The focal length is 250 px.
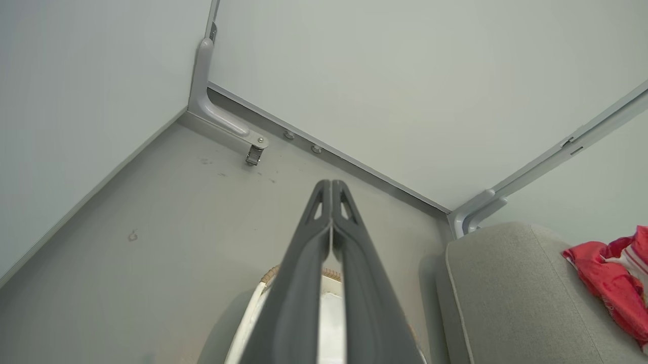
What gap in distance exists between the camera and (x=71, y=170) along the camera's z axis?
1.002 ft

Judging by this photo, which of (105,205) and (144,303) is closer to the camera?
(144,303)

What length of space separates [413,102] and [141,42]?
1.902ft

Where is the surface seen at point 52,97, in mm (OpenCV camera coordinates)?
(-273, -77, 232)

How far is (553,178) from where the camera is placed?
2.481 feet

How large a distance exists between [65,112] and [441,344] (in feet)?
2.79

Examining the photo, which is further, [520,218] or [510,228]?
[520,218]

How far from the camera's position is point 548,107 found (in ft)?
2.01

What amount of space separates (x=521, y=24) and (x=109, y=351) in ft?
3.07

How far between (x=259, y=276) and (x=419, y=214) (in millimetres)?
652

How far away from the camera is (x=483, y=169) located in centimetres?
76.5

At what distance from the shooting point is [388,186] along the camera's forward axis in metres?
0.94

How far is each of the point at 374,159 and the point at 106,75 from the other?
66.2 centimetres

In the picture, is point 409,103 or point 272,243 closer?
point 272,243

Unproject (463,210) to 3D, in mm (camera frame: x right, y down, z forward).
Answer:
(499, 129, 878)

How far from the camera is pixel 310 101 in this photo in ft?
2.22

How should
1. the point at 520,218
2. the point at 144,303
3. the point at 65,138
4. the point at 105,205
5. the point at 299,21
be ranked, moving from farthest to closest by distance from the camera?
the point at 520,218 > the point at 299,21 > the point at 105,205 > the point at 144,303 > the point at 65,138

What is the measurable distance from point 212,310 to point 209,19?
1.778 feet

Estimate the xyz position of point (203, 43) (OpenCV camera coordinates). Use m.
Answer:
(-0.234, -0.254, 0.471)

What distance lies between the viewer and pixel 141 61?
0.34 meters

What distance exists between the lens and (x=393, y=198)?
0.91 m

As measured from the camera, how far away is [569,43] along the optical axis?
50.7 cm

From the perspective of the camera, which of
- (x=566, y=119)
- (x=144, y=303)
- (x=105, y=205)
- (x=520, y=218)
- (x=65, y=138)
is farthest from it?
(x=520, y=218)
